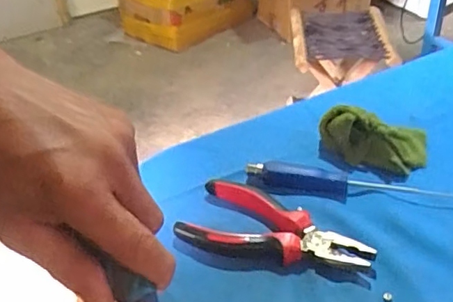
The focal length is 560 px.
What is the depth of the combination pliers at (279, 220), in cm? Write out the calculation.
Opposite edges: (176, 222), (369, 270)
Actual span across the view ≈ 16.3 cm
Span in the image = sqrt((369 - 176)^2 + (270 - 222)^2) = 199 px
Depth = focal length * actual span / span in the image = 560 * 16.3 / 199 = 45.9 cm
